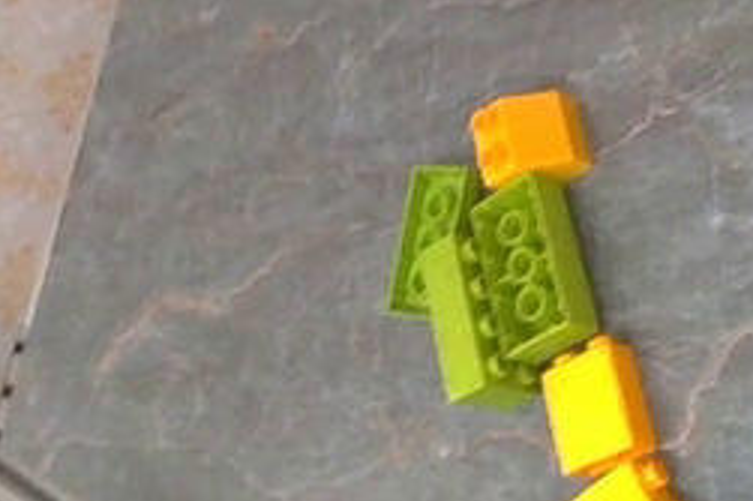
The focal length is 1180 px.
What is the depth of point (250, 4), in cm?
64.3
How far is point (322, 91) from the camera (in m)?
0.580
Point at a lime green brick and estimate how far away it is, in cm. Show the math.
Pixel: (475, 370)
Edges: (426, 251), (500, 405)
Size in the image = √((500 - 426)² + (405 - 251)²) = 171 px
Actual size ≈ 6.7 cm
Depth = focal length × actual size / size in the image = 1180 × 6.7 / 171 = 46.2 cm
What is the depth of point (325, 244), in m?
0.552
